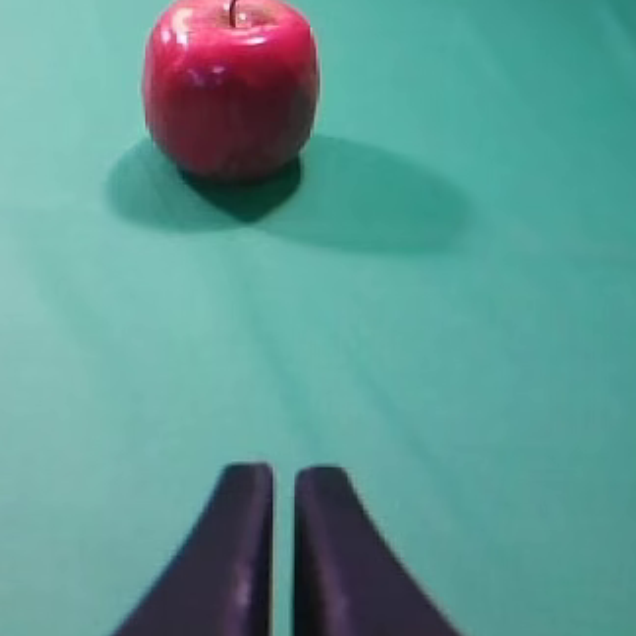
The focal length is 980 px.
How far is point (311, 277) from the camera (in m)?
0.37
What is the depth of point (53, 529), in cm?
27.7
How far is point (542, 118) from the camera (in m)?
0.48
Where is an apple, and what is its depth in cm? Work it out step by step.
Position in the image: (232, 83)
Edge pixels: (142, 86), (318, 86)
Size in pixels = 318 - 142 = 176 px
Physical size ≈ 7.2 cm
Distance from the camera = focal length × physical size / size in pixels = 980 × 7.2 / 176 = 40.1 cm
